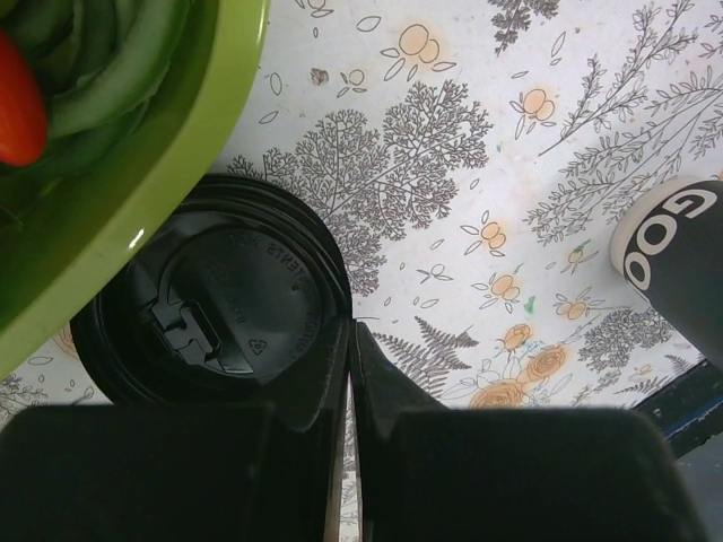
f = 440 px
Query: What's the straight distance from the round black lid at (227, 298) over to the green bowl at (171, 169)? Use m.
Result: 0.086 m
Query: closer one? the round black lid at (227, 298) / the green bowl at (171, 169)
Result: the green bowl
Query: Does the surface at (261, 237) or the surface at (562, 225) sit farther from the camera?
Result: the surface at (562, 225)
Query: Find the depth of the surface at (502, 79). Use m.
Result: 0.175 m
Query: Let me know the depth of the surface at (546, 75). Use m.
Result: 0.179 m
